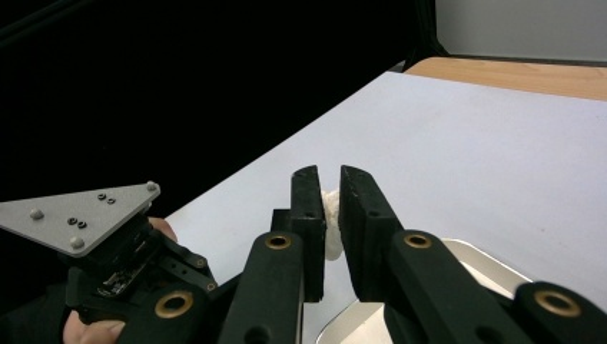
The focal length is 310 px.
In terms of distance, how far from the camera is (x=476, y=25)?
1.17m

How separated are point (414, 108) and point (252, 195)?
26.6cm

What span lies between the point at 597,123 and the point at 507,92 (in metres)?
0.11

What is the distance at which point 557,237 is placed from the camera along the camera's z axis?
230mm

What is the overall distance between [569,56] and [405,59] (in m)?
0.52

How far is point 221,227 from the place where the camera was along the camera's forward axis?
421 mm

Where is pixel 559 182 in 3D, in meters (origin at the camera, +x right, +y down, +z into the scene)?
(0.218, 0.009, 0.263)

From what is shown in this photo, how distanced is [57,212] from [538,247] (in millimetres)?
315

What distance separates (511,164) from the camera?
29.9 cm

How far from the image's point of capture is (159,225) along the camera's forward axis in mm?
231

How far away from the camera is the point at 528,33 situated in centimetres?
106.1

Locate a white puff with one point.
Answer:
[329,215]

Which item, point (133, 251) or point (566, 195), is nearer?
point (133, 251)

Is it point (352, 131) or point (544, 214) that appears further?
point (352, 131)

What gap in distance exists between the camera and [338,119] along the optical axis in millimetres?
522

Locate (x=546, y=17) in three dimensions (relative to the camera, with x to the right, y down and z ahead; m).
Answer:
(0.791, -0.499, 1.005)

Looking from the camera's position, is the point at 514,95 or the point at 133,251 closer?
the point at 133,251

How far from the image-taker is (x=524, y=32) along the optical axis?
1068 mm
